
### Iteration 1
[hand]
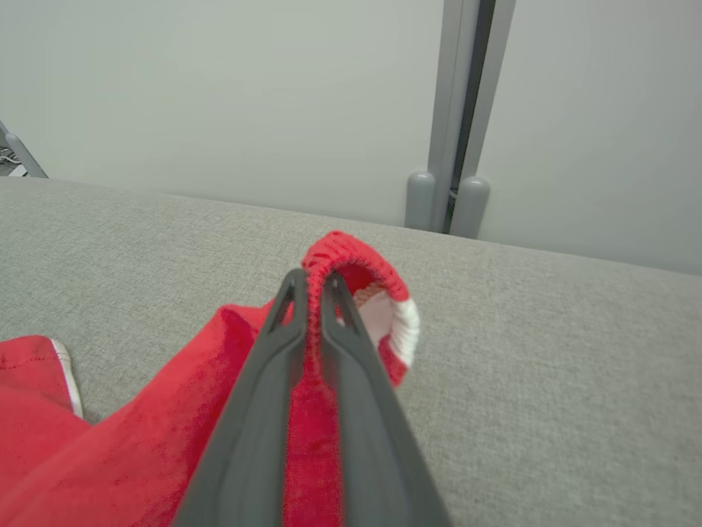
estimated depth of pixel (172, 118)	23 inches.
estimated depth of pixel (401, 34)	16 inches.
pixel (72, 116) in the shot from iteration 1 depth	26 inches.
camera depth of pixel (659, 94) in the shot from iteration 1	15 inches.

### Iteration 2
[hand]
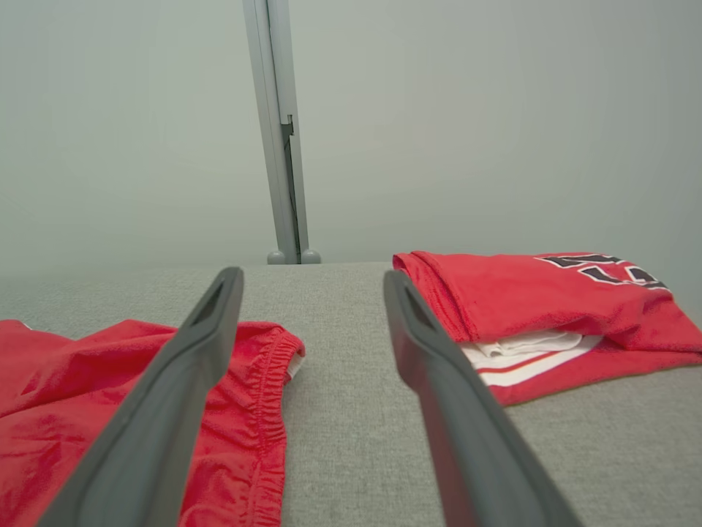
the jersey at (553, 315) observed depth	10 inches.

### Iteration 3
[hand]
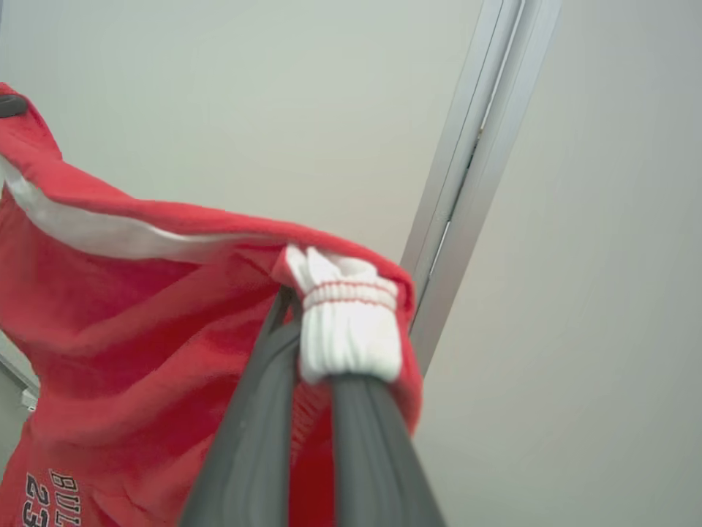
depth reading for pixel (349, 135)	18 inches.
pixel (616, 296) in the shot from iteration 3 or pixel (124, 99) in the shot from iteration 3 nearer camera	Pixel (616, 296) in the shot from iteration 3.
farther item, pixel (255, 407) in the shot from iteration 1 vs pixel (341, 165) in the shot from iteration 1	Pixel (341, 165) in the shot from iteration 1.
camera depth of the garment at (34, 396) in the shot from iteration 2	7 inches.
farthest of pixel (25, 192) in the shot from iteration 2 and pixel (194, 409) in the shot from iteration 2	Pixel (25, 192) in the shot from iteration 2.
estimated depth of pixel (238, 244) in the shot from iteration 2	28 inches.
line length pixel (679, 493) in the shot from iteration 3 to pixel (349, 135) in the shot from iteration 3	20 inches.
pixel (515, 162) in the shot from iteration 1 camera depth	18 inches.
